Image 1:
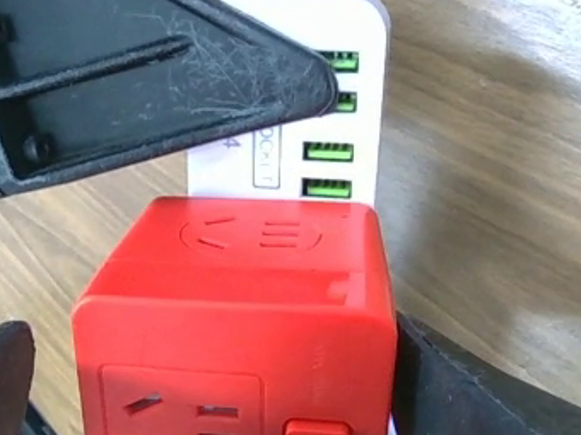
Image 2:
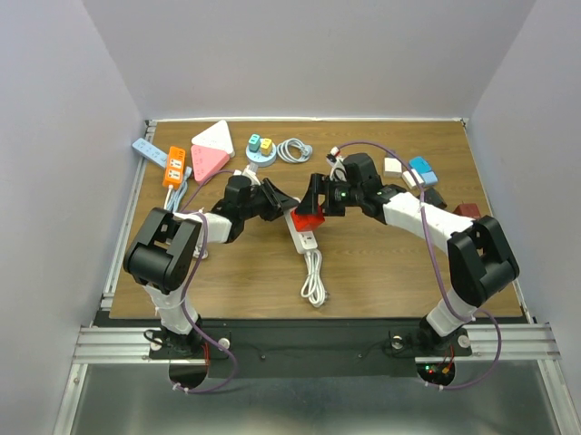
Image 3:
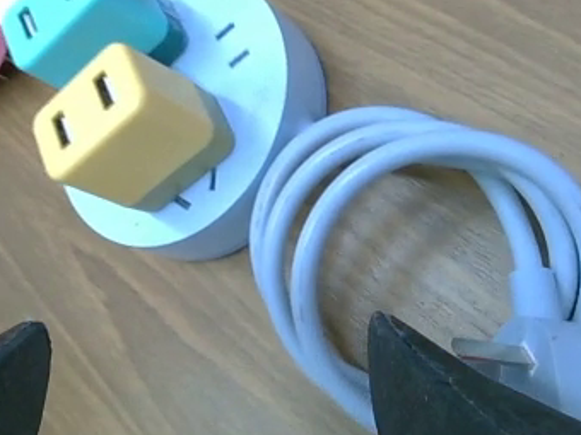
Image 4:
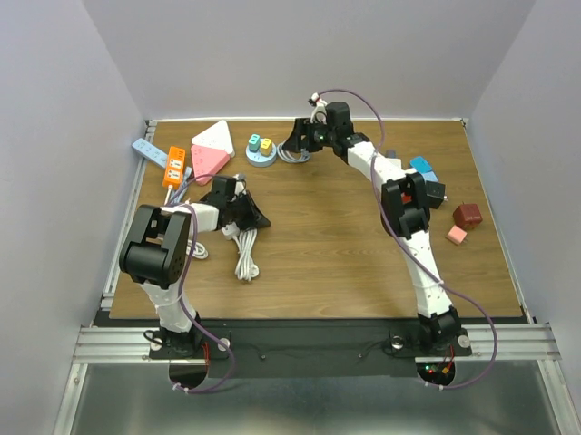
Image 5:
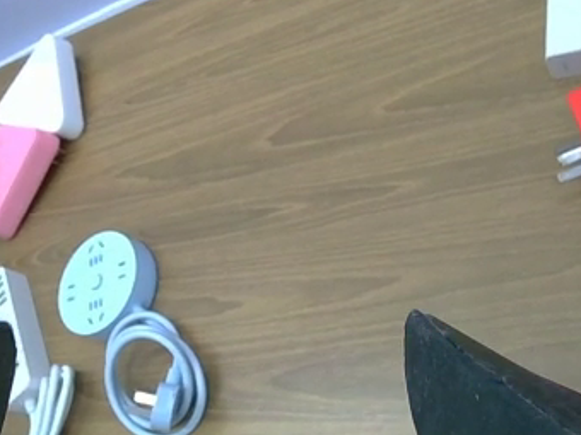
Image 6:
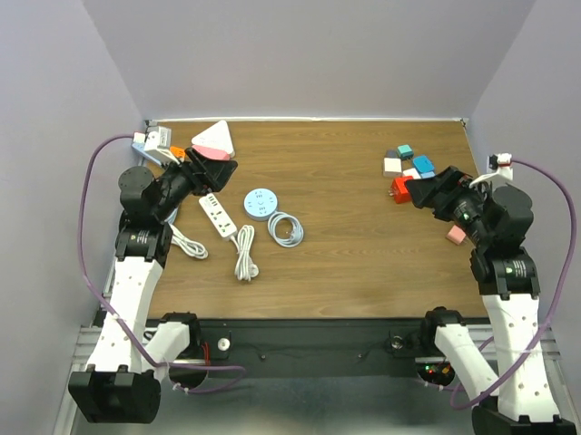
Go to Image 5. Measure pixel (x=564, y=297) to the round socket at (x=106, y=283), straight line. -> 371mm
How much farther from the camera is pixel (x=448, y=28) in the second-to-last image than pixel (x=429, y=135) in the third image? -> 372mm
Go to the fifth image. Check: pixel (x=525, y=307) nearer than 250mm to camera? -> no
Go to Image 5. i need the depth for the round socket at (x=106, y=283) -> 592mm
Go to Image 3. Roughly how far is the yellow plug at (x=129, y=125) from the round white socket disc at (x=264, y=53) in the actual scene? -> 55mm
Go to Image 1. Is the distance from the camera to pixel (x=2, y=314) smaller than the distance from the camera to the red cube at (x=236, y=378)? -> no
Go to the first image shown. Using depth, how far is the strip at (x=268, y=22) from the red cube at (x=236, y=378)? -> 86mm
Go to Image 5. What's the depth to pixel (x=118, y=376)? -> 583mm
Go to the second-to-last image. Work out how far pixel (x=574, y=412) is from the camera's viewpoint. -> 93mm
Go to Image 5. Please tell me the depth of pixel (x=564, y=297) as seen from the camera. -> 419mm
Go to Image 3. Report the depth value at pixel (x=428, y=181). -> 209mm
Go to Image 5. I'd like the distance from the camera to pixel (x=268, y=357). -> 510mm
